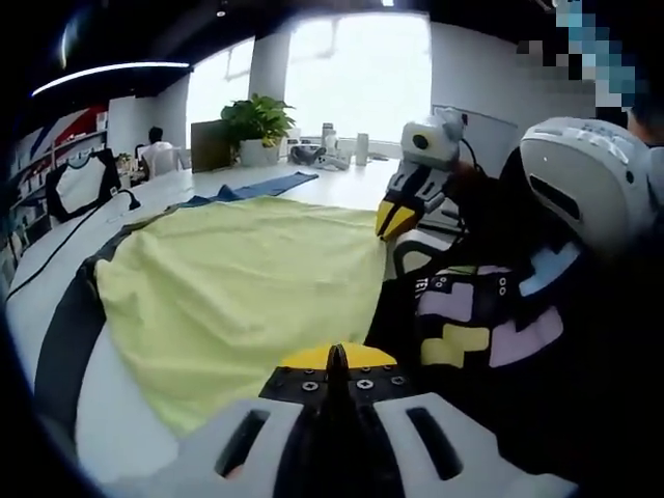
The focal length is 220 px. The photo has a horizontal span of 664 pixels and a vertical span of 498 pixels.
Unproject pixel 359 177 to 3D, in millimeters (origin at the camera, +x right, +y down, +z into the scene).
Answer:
(65, -228, 702)

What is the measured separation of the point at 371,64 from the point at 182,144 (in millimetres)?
3687

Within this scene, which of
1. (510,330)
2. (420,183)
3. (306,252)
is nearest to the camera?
(510,330)

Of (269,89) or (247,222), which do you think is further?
(269,89)

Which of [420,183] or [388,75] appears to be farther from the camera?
[388,75]

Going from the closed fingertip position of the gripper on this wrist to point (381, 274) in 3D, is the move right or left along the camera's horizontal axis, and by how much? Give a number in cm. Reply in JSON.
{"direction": "right", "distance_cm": 4.3}

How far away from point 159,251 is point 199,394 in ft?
0.650

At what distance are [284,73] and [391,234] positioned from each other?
295.4 cm

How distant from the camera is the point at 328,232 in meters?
0.284

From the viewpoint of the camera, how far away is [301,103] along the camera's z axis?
2267 millimetres

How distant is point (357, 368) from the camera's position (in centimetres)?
8.2

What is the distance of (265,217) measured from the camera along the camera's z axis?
0.317 metres

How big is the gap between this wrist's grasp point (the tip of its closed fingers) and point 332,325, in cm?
2.5

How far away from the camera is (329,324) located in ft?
0.488

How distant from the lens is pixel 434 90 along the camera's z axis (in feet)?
5.440

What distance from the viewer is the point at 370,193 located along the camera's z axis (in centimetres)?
50.7

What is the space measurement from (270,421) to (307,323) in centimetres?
10.1

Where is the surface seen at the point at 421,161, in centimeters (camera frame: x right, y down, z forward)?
(11.5, -11.9, 27.4)

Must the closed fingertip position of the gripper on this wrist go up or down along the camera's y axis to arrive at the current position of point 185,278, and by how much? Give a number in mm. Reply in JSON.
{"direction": "up", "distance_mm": 21}

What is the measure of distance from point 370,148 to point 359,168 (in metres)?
1.516

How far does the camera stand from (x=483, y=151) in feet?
5.124

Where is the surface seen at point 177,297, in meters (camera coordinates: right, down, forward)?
(-0.138, 0.043, 0.145)

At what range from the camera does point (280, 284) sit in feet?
0.605

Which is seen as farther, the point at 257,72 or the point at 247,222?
the point at 257,72

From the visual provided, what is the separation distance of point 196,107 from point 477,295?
4528 mm

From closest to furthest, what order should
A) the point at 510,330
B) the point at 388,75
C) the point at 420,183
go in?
the point at 510,330 < the point at 420,183 < the point at 388,75

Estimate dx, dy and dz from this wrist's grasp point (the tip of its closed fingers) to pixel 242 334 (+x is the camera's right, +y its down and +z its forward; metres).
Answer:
(-0.065, 0.010, 0.007)
